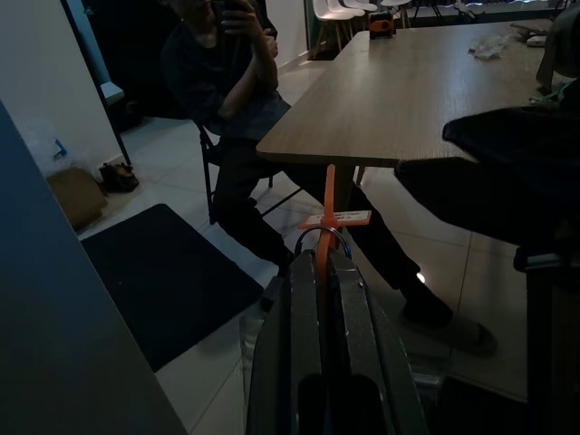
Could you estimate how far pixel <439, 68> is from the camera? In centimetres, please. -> about 95.5 cm
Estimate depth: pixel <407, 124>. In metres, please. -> about 0.701 m
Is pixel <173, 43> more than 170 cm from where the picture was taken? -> no
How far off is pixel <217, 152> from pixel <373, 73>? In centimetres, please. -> about 64.0 cm
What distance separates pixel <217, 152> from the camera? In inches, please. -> about 53.2 in
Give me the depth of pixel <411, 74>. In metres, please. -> about 0.940 m
